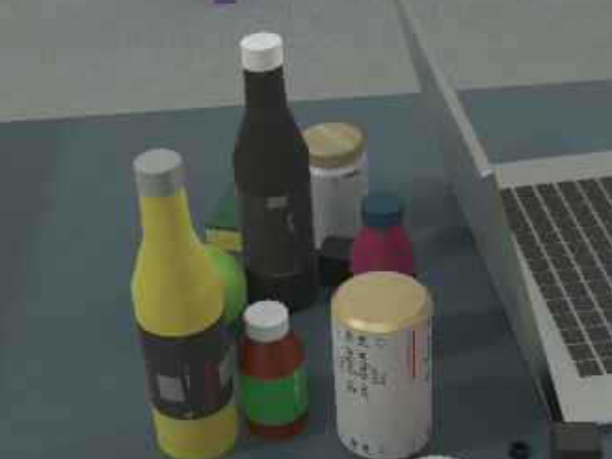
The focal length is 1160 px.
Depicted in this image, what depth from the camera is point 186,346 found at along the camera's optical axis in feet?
2.506

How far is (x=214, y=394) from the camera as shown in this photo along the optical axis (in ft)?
2.611

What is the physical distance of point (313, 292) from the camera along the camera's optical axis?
3.172 ft

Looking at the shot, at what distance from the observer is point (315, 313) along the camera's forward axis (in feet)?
3.150

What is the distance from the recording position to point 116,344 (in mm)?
939

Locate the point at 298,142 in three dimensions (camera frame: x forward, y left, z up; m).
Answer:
(0.892, 0.006, 0.066)

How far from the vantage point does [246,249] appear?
0.939m

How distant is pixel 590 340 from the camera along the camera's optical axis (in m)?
0.893

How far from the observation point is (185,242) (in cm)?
74.0

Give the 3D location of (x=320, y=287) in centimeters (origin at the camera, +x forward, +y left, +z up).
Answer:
(99.0, -1.2, -4.9)

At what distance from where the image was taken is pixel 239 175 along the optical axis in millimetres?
900

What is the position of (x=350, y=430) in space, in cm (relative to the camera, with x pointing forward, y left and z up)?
(80.6, -3.1, -13.9)
